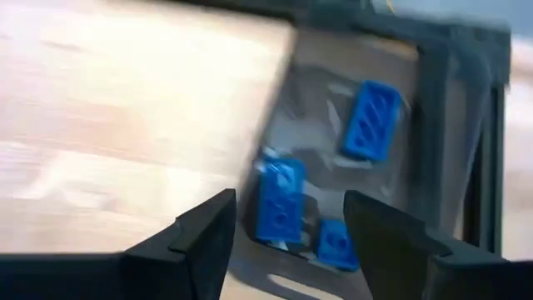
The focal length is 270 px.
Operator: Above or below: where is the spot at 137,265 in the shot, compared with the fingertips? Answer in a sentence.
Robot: In the shot, the spot at 137,265 is below the fingertips.
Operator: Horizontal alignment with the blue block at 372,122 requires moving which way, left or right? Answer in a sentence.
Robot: With the gripper as reference, the blue block at 372,122 sits to the right.
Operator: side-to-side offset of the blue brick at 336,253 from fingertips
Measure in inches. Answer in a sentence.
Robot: Lining my fingers up with the blue brick at 336,253 takes a sideways move of 1.6 inches to the right.
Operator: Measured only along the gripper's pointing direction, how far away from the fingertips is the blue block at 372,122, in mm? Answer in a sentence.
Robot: Along the gripper's pointing direction, the blue block at 372,122 lies ahead of the fingertips by 128 millimetres.
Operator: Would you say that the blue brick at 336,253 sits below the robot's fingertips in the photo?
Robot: Yes.
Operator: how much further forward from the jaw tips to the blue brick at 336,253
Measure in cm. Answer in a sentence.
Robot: Along the tool axis, the blue brick at 336,253 sits beyond the tool tip by 7.0 centimetres.
